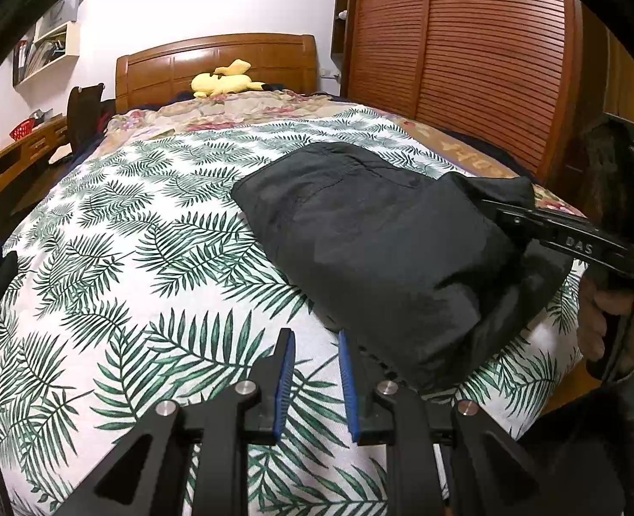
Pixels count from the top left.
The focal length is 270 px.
Judging from the image, how far is the black garment near (364, 240) from pixel (315, 417) in centimeters? No need to be exact. Leave out the unit.
Answer: 13
Do you have the yellow plush toy in sight?
Answer: Yes.
What's the 3D distance pixel (166, 89) to pixel (507, 117) in centimeters? No need to be exact. Leave out the unit.
Answer: 185
What's the camera depth reading for pixel (246, 417) in centimeters? No need to be exact. Leave out the unit.
Answer: 6
Which lies at a shorter distance from the camera: pixel (340, 391) or the wooden headboard?
Answer: pixel (340, 391)
Find a leaf-print bedsheet. Give the pixel, then the depth in centimeters.
Answer: (148, 262), 27 centimeters
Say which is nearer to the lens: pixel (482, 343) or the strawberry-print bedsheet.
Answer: Not in view.
